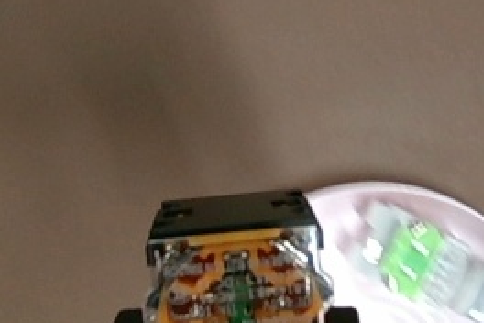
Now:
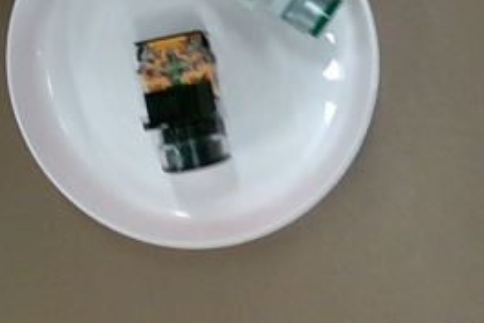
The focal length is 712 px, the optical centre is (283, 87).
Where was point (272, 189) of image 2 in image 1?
out of view
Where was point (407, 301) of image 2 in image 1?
out of view
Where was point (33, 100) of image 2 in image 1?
out of view
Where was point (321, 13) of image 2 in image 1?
out of view
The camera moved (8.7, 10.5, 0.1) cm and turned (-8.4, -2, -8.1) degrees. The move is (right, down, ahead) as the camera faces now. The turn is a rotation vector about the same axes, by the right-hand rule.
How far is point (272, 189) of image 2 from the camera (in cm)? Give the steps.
Same point in image 1: out of view, so can't triangulate
Estimated depth ≈ 36.7 cm
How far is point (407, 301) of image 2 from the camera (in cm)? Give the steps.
Same point in image 1: out of view, so can't triangulate
Estimated depth ≈ 37.7 cm
